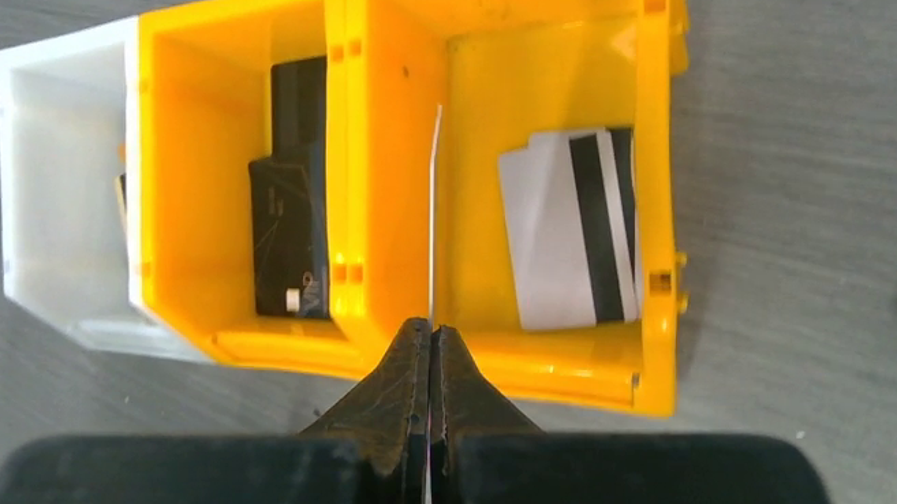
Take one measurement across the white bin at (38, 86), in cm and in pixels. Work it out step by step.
Physical size ≈ 18.3 cm
Edge pixels: (46, 39), (113, 352)
Size in pixels = √((113 − 46)² + (352 − 39)²) = 320 px
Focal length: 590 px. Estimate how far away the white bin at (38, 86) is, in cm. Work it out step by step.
Depth = focal length × physical size / size in pixels = 590 × 18.3 / 320 = 33.7 cm
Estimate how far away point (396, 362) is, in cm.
10.8
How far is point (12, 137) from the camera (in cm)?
33.2
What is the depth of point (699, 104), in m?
0.25
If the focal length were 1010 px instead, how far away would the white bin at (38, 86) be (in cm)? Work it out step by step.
Depth = focal length × physical size / size in pixels = 1010 × 18.3 / 320 = 57.8 cm
